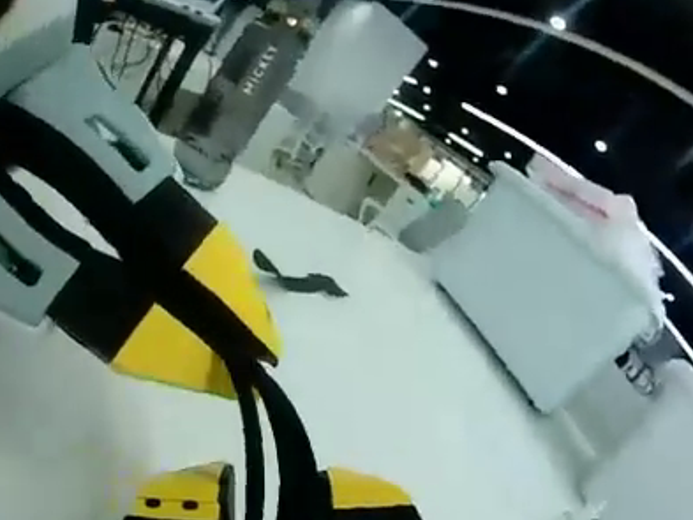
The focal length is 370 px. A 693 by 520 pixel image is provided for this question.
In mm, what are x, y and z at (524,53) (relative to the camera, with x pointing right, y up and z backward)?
(2151, 2381, -3495)

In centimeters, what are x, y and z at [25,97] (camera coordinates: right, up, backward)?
(-9.2, 5.2, -7.2)

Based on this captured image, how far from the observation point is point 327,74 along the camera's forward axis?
4.408 m

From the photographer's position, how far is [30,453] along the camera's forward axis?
8.3cm

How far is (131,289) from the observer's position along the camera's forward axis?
0.087 meters

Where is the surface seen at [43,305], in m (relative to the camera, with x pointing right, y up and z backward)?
(-0.075, -0.010, -0.070)

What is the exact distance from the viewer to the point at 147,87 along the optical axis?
1283 mm

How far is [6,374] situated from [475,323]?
690 mm

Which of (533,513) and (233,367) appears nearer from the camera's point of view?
(233,367)

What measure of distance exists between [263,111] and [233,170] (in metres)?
0.172

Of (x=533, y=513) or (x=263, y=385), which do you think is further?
(x=533, y=513)

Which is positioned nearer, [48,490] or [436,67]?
[48,490]

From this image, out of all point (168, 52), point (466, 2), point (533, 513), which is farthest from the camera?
point (466, 2)

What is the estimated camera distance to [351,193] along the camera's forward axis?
12.523ft

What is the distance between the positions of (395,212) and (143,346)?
2.928m

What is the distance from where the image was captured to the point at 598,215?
1.763 ft

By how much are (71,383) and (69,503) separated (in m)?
0.056

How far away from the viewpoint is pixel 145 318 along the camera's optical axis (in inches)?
3.44

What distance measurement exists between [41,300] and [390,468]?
22.1 cm

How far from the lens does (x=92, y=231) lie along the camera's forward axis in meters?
0.209

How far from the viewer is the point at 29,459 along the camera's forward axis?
0.267ft

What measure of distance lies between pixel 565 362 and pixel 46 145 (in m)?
0.666

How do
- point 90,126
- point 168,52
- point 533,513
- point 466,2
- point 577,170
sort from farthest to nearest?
point 577,170 > point 466,2 > point 168,52 > point 533,513 > point 90,126
